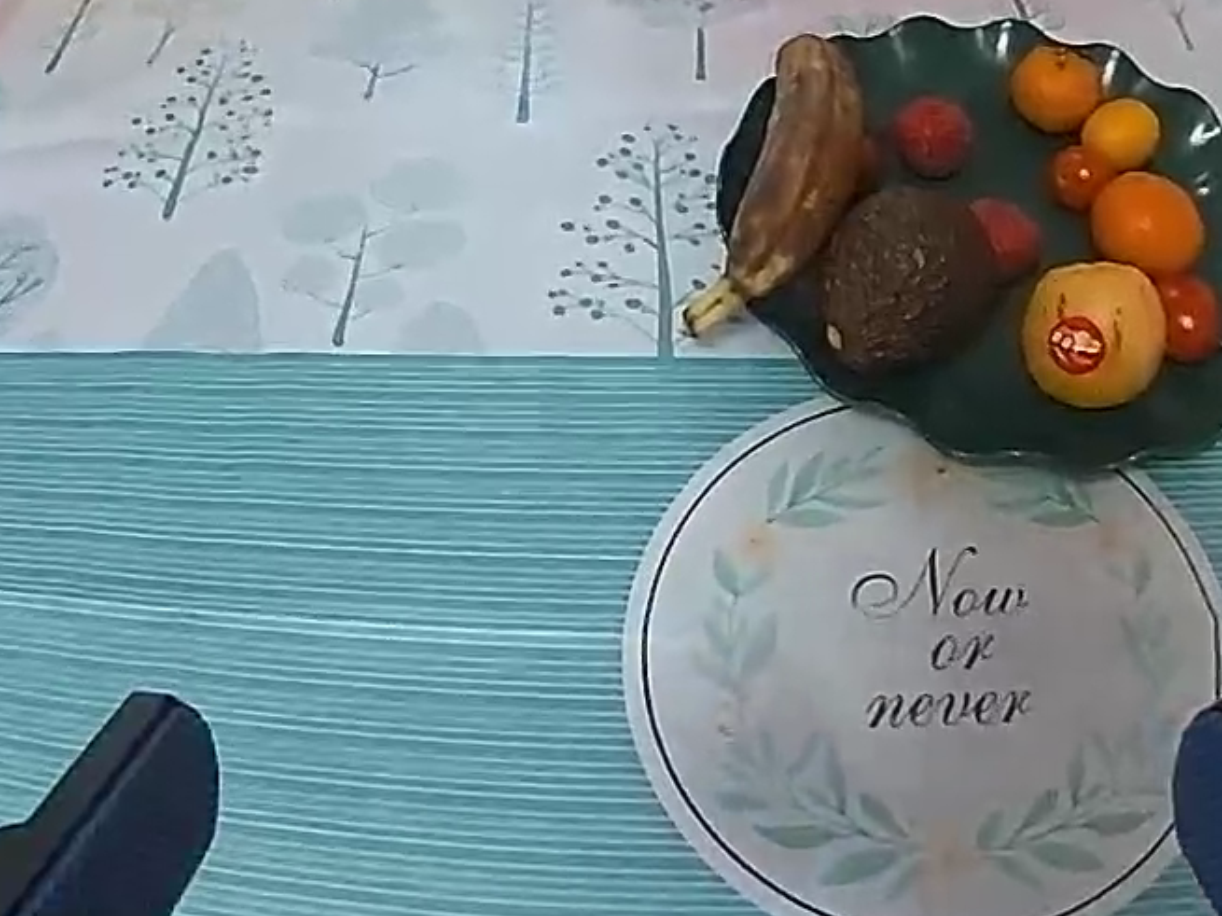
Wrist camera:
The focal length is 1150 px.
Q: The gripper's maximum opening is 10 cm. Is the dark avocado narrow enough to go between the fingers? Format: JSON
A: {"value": true}
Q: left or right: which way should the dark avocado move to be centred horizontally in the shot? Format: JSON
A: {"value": "left"}
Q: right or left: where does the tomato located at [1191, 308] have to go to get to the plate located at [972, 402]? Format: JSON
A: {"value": "left"}
